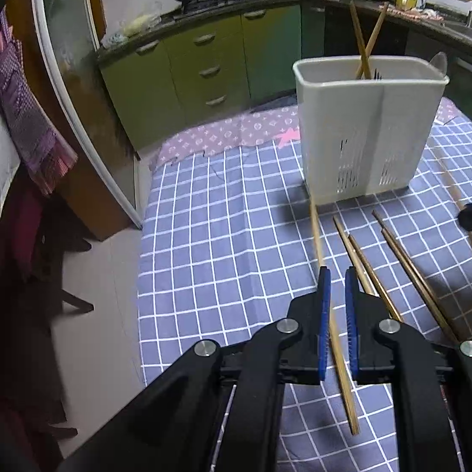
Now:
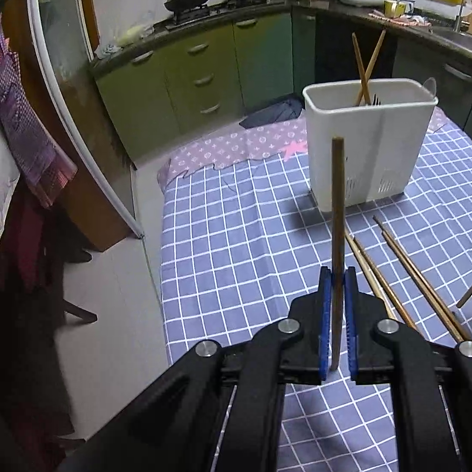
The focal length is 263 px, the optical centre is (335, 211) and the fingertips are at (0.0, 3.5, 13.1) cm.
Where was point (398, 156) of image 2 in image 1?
[402, 143]
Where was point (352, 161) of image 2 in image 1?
[349, 146]
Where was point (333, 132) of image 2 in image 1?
[325, 110]
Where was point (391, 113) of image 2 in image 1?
[393, 91]
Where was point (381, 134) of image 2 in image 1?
[381, 116]
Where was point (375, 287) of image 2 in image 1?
[371, 292]
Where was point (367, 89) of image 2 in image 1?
[368, 66]
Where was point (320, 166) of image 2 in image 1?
[312, 151]
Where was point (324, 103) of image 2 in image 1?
[316, 78]
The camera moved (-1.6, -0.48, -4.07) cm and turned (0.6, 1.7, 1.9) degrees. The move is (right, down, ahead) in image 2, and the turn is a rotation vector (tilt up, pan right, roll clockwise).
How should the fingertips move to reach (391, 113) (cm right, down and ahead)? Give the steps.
Same point in image 1: (393, 91)
Lens distortion: too large to triangulate
Estimated depth ≈ 25.1 cm
Right of the camera ≈ 5.7 cm
Down from the camera ≈ -9.9 cm
From the fingertips = (right, down, depth) − fingertips = (5.7, -9.9, 25.1) − (0.0, 3.5, 13.1) = (5.7, -13.4, 12.0) cm
Is that point where the fingertips would close? no
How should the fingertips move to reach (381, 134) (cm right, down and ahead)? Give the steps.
Same point in image 1: (381, 116)
Lens distortion: too large to triangulate
Estimated depth ≈ 27.2 cm
Right of the camera ≈ 4.9 cm
Down from the camera ≈ -8.2 cm
From the fingertips = (right, down, depth) − fingertips = (4.9, -8.2, 27.2) − (0.0, 3.5, 13.1) = (4.9, -11.7, 14.1) cm
Is that point where the fingertips would close? no
